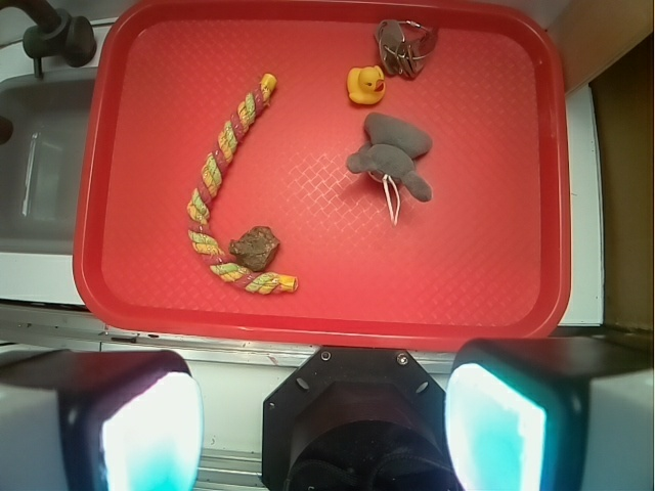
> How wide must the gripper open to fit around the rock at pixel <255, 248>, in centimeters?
3.6 cm
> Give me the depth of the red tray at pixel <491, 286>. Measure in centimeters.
28.5 cm
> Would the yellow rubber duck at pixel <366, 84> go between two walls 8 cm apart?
Yes
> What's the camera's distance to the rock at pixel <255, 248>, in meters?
0.263 m
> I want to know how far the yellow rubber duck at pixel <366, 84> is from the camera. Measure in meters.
0.281 m
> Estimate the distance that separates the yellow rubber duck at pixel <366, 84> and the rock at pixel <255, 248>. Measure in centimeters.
16.7 cm
